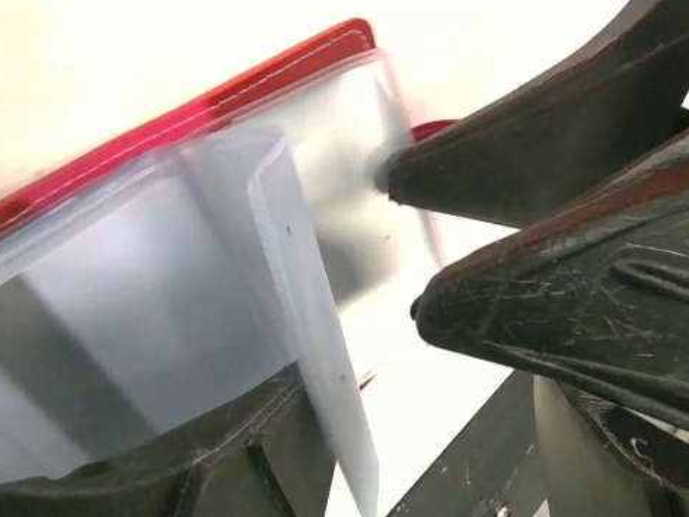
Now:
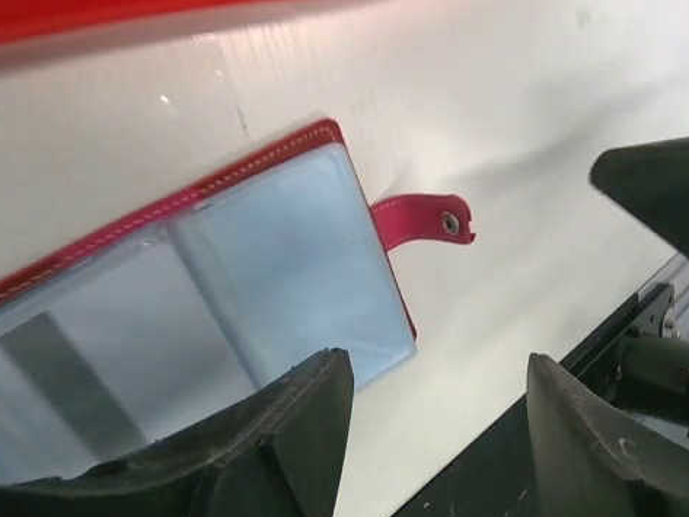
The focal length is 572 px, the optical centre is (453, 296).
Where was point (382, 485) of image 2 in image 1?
[403, 454]
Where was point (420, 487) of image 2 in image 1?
[439, 452]
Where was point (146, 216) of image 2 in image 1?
[141, 141]
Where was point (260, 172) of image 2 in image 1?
[284, 86]
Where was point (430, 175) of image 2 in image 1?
[460, 100]
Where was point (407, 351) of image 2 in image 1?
hidden
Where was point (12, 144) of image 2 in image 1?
out of view
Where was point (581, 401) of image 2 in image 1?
on the gripper
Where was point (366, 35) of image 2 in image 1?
out of view
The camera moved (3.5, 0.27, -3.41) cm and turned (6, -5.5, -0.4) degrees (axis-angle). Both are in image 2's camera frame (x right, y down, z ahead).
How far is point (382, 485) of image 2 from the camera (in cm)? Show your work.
Match in image 1: (403, 454)
Lens distortion: small
Corrected for the turn = (403, 454) rotated by (-6, 5.5, 0.4) degrees = (456, 520)
Disparity in x = 456 - 382 = 74 px
Pixels from centre = 456 - 453 = 3 px
Depth = (focal length * move right - pixels from centre * move ahead) / disparity = (572 * 3.5 - 3 * (-3.41)) / 74 = (2002 - (-10.23)) / 74 = 2012.23 / 74 = 27.2 cm
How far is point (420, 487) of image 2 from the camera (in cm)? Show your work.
Match in image 1: (439, 452)
Lens distortion: small
Corrected for the turn = (439, 452) rotated by (-6, 5.5, 0.4) degrees = (493, 519)
Disparity in x = 493 - 420 = 73 px
Pixels from centre = 493 - 453 = 40 px
Depth = (focal length * move right - pixels from centre * move ahead) / disparity = (572 * 3.5 - 40 * (-3.41)) / 73 = (2002 - (-136.4)) / 73 = 2138.4 / 73 = 29.3 cm
